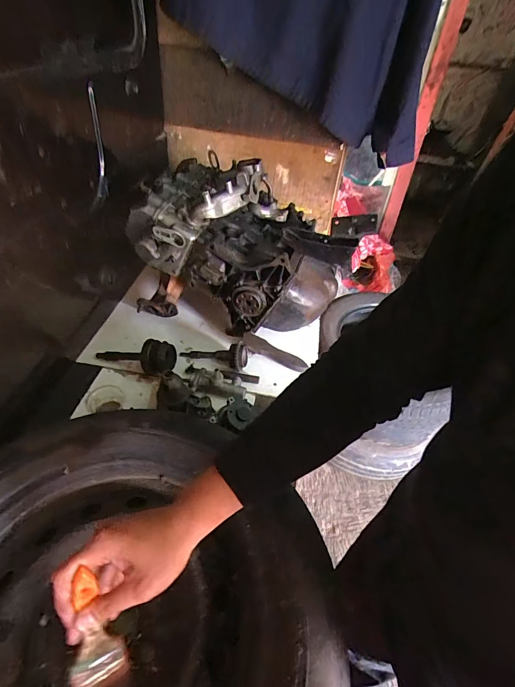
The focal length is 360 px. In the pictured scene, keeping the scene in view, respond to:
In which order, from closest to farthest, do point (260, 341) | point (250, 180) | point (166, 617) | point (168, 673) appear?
point (168, 673), point (166, 617), point (250, 180), point (260, 341)

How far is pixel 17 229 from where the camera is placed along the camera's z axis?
0.901 meters

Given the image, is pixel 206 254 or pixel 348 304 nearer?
pixel 206 254

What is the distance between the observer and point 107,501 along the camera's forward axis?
1.690 ft

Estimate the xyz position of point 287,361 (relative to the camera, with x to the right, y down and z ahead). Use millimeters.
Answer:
(73, 44, 875)

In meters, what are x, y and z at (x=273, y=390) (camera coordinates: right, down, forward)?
(0.038, 0.108, 0.836)

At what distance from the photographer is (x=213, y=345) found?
3.064ft

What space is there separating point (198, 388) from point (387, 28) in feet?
2.803

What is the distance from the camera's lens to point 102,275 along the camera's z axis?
890 mm

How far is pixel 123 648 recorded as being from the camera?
36.9 centimetres

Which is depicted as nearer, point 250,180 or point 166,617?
point 166,617

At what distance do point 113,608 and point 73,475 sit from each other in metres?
0.219

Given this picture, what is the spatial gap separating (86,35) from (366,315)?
112.2 centimetres

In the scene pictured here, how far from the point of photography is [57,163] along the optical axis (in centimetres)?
96.8

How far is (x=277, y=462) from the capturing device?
405 mm

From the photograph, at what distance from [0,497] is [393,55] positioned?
1.094 m

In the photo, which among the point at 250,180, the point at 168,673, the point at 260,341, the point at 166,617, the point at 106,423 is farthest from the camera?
the point at 260,341

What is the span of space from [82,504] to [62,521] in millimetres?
30

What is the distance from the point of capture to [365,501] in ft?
4.406

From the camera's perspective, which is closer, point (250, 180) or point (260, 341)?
point (250, 180)

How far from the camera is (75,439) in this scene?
51.0 centimetres

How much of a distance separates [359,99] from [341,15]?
172 millimetres

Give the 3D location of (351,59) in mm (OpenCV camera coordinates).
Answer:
(217, -652, 835)
